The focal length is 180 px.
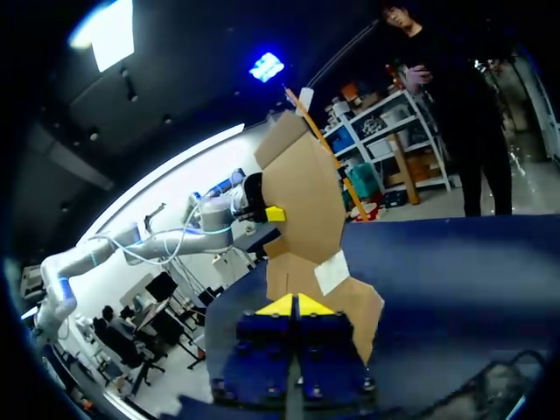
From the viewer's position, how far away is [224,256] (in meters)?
2.791

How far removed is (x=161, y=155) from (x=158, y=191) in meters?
0.734

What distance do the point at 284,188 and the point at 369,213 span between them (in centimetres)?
243.3

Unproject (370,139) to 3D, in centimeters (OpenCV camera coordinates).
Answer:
(117.8, -129.5, 239.3)

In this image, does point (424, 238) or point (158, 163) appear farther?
point (158, 163)

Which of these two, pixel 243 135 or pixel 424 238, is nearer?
pixel 424 238

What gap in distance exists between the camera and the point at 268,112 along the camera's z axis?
3.477m

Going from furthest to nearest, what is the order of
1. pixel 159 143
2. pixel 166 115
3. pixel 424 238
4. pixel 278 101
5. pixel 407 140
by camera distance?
1. pixel 278 101
2. pixel 159 143
3. pixel 166 115
4. pixel 407 140
5. pixel 424 238

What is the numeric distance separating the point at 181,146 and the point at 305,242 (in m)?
3.714

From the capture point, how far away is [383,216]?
235.2 cm

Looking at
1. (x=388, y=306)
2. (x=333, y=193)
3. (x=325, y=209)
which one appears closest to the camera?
(x=333, y=193)

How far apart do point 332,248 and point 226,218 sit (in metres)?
0.384

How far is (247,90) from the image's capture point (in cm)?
293.8

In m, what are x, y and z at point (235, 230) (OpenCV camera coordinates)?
(-1.016, 0.102, 3.154)

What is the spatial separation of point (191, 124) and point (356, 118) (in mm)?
3112

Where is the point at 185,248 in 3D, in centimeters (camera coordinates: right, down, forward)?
(-33.7, 7.5, 49.9)

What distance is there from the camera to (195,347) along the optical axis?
5.581 ft

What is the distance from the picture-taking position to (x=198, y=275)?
280.6 cm

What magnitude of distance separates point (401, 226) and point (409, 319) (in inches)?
13.18

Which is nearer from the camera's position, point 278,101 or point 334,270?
point 334,270

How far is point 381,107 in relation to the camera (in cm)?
195.9

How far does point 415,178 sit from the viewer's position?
84.85 inches

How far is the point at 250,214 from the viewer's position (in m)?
0.406
